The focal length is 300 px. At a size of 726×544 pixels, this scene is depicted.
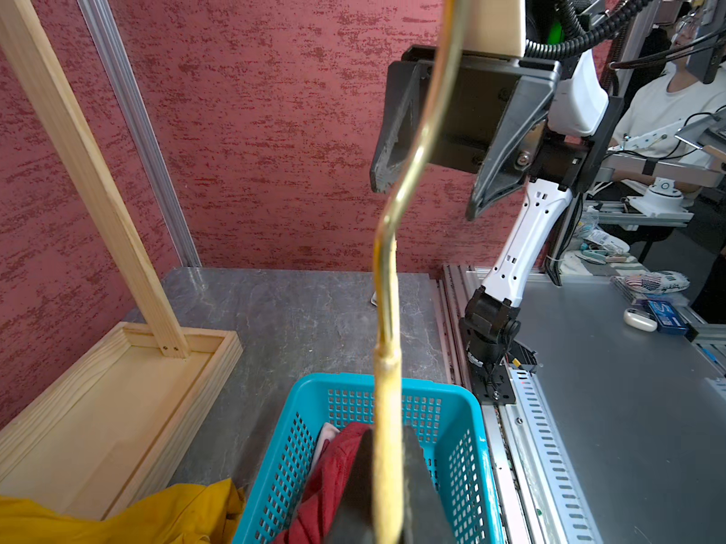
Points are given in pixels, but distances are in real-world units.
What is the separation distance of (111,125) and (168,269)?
33.6cm

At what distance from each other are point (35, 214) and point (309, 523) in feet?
2.070

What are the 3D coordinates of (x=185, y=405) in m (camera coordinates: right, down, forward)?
(-0.268, 0.191, 0.494)

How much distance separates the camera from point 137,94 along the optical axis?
2.322 ft

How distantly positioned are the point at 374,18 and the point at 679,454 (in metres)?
0.877

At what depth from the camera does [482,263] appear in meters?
0.852

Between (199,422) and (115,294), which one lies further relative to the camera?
(115,294)

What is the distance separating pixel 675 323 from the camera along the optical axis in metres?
0.619

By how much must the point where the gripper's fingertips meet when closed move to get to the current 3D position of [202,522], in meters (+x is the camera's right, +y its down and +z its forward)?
(-0.204, 0.240, 0.302)

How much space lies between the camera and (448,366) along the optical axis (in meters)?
0.604

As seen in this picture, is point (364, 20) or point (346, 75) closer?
point (364, 20)

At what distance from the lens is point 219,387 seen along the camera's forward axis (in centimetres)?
57.0

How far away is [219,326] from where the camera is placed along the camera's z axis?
70.2cm

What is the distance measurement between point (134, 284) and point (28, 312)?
0.176 m

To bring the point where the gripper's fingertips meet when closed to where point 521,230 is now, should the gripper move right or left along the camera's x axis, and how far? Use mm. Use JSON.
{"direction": "right", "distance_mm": 252}

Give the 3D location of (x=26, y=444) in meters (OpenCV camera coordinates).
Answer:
(-0.487, 0.235, 0.490)

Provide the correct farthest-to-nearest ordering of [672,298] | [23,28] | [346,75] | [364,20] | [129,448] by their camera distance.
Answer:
[672,298]
[346,75]
[364,20]
[129,448]
[23,28]

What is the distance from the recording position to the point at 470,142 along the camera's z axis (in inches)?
8.59

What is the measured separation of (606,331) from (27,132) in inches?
44.69

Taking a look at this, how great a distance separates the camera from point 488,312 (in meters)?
0.502

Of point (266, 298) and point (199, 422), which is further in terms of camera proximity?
point (266, 298)

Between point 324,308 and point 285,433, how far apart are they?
35.4cm

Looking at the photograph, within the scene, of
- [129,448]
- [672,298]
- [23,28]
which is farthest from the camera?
[672,298]

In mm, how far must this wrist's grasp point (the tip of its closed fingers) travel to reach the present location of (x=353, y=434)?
378

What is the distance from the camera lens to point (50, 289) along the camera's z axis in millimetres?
578

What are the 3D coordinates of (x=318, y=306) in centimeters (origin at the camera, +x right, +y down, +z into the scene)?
(-10.1, 7.7, 74.3)

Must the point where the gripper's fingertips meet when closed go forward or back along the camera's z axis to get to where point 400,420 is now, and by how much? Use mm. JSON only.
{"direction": "back", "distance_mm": 23}
